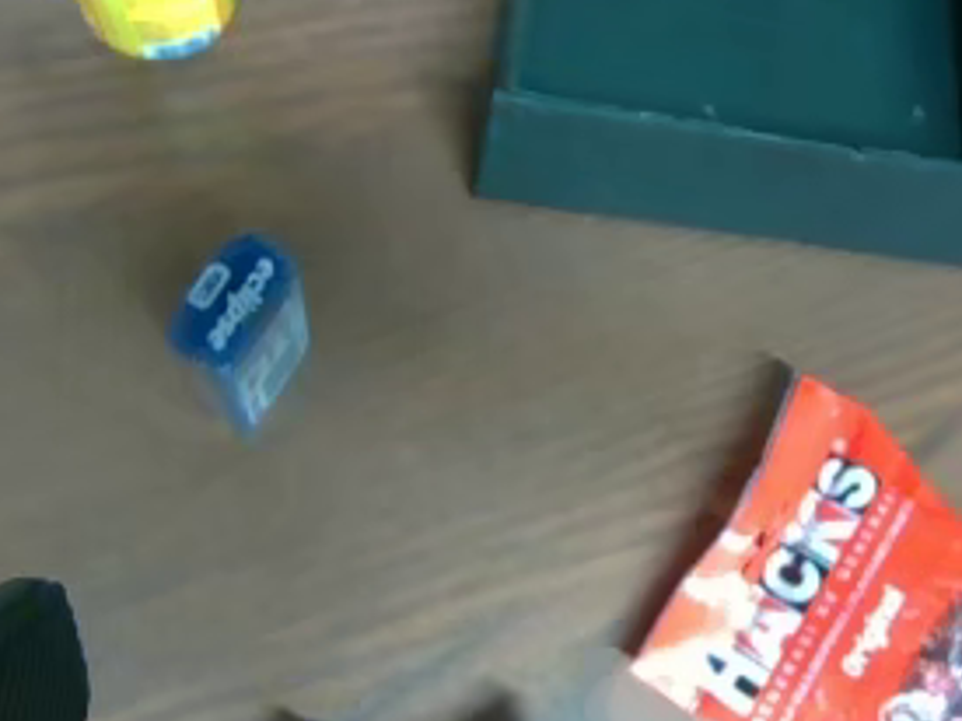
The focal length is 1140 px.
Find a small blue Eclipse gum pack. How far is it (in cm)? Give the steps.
Location: (239, 327)
Edges: (206, 370), (295, 281)
Size in the image = sqrt((295 - 206)**2 + (370 - 281)**2) = 126 px
True size ~ 3.4 cm
Distance = focal length * true size / size in the image = 1140 * 3.4 / 126 = 30.8 cm
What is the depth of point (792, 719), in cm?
35.0
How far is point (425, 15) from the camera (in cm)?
44.8
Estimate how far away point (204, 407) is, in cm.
37.5
